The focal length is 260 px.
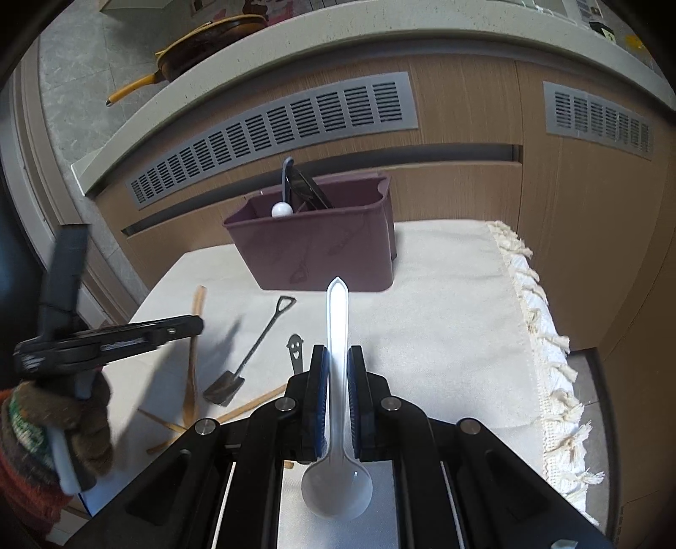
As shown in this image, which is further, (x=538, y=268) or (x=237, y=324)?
(x=538, y=268)

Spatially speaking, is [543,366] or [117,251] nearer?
[543,366]

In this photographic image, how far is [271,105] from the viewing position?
11.52 inches

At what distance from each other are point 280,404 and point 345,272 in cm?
21.0

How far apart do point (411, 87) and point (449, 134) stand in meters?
0.081

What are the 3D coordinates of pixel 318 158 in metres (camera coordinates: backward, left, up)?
(-0.342, 0.026, 0.185)

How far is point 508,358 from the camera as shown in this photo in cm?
18.1

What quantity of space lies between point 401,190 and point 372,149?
0.075 m

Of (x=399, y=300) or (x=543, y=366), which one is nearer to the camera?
(x=543, y=366)

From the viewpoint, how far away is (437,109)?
26.0 centimetres

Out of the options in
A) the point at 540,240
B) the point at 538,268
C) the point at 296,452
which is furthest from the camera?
the point at 538,268

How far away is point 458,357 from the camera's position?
20.3cm

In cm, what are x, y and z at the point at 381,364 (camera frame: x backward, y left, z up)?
(-22.0, -4.0, -6.9)

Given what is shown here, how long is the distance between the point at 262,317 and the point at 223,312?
0.228 ft

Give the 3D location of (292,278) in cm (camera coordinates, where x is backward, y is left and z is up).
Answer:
(-31.0, 5.3, 1.0)

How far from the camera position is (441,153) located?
0.309 m

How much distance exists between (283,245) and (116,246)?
0.660 m

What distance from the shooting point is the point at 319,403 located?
0.264ft

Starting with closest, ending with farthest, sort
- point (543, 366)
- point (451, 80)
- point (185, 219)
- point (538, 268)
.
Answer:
point (543, 366), point (451, 80), point (538, 268), point (185, 219)

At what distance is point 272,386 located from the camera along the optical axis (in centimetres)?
22.8

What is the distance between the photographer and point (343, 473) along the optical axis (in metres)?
0.100

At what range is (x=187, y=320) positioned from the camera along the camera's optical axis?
20.2 centimetres

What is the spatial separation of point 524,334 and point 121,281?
897mm
